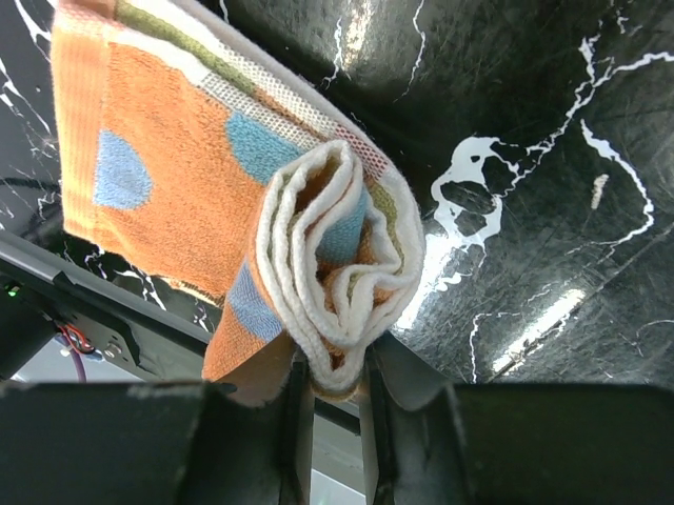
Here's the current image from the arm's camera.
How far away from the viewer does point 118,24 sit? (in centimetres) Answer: Approximately 11.9 centimetres.
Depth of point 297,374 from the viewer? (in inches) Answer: I'd say 3.7 inches.
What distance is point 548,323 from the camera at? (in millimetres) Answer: Roughly 154 millimetres from the viewpoint.
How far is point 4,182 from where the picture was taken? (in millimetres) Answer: 248 millimetres or so.
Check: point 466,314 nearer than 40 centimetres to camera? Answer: Yep.
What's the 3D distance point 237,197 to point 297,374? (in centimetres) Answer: ~7.2 centimetres
